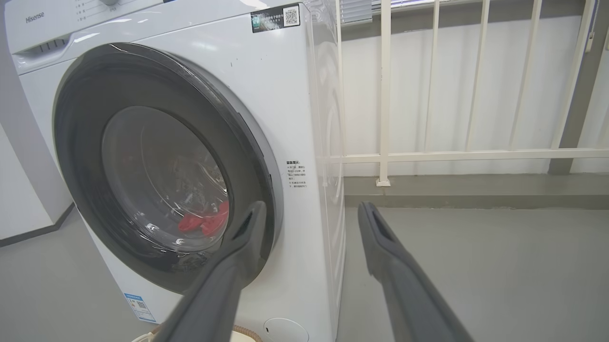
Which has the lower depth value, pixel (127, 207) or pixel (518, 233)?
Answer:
pixel (127, 207)
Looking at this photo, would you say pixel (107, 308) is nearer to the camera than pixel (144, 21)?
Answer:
no
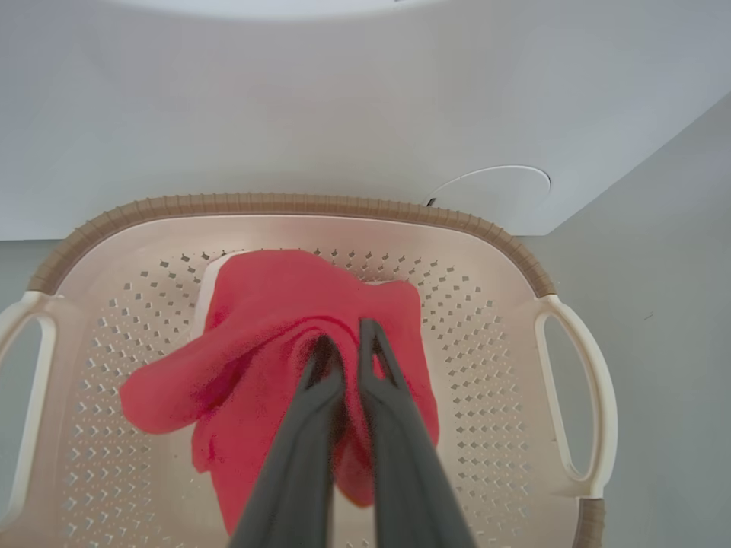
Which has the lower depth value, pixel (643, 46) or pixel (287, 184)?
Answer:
pixel (643, 46)
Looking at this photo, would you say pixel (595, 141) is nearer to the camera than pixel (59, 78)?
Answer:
no
